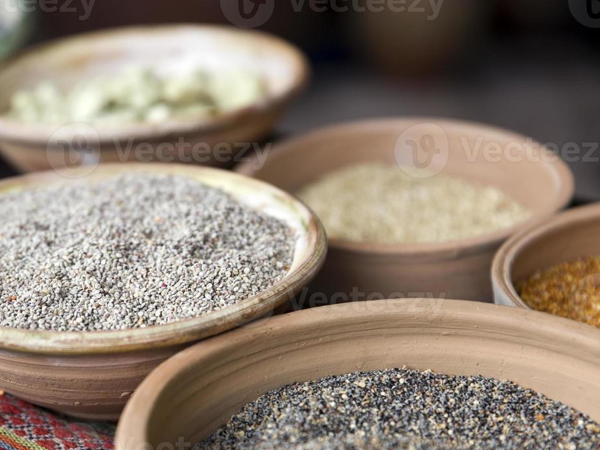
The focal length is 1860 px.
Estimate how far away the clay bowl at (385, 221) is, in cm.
95.3
